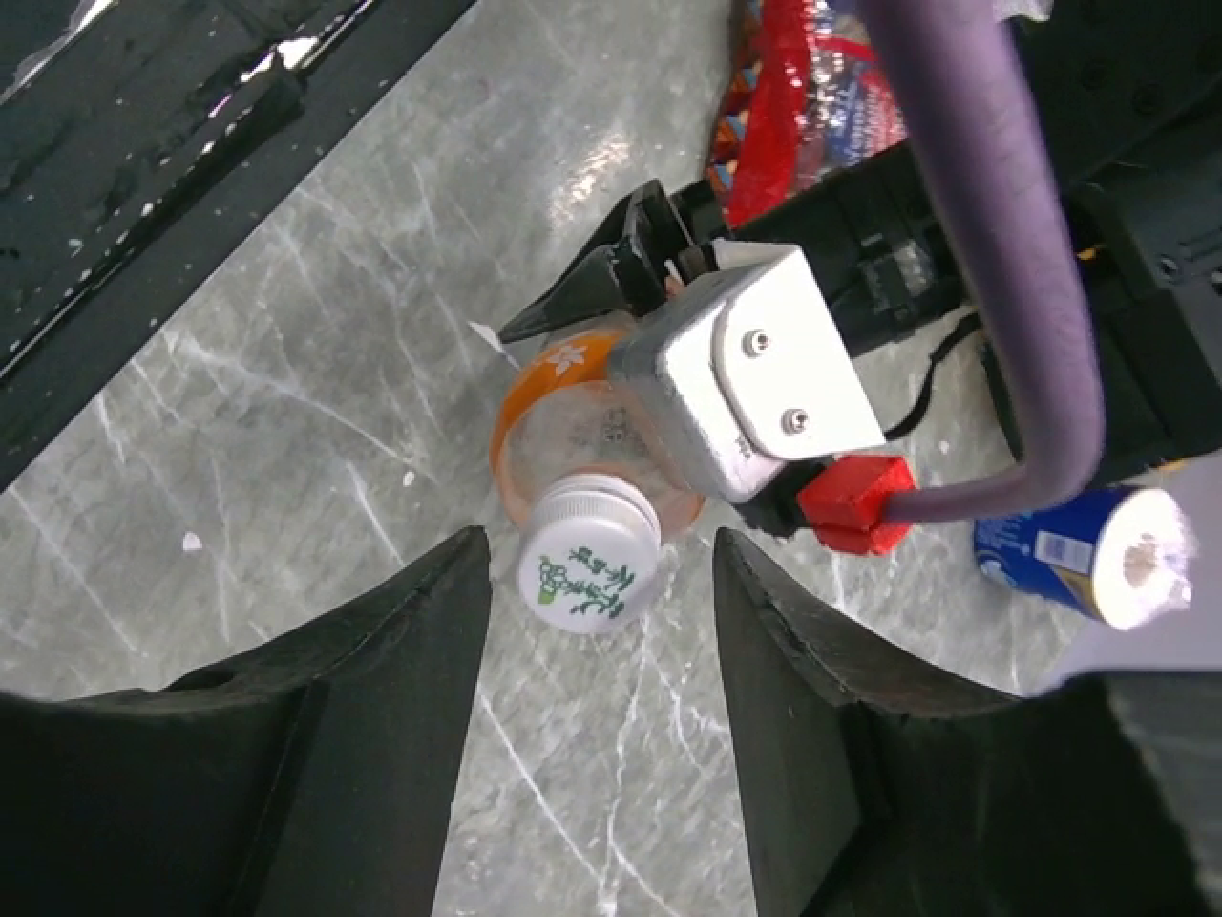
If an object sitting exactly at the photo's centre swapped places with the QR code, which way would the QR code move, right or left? left
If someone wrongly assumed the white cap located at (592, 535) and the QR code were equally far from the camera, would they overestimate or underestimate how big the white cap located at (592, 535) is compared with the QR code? overestimate
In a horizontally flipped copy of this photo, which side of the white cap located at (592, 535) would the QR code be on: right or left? left
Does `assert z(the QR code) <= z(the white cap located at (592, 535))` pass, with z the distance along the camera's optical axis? no
